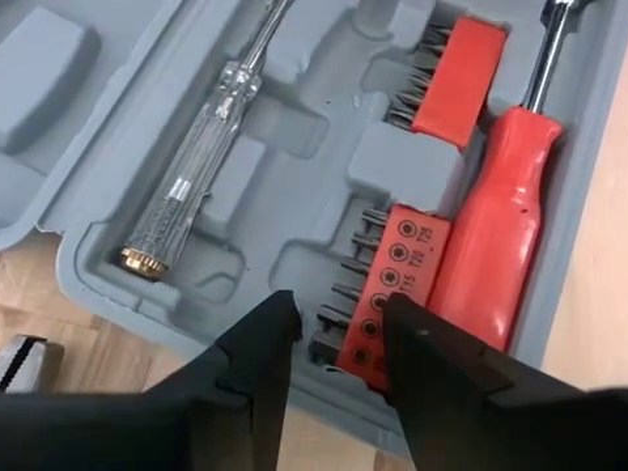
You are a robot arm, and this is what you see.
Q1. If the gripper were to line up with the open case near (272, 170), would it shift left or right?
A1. left

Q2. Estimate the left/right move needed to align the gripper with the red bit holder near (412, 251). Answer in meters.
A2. right: 0.018 meters

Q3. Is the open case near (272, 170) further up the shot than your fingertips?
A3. yes

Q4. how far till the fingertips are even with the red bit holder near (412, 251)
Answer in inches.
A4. 0.3 inches

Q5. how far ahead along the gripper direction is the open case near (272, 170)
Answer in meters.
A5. 0.032 meters

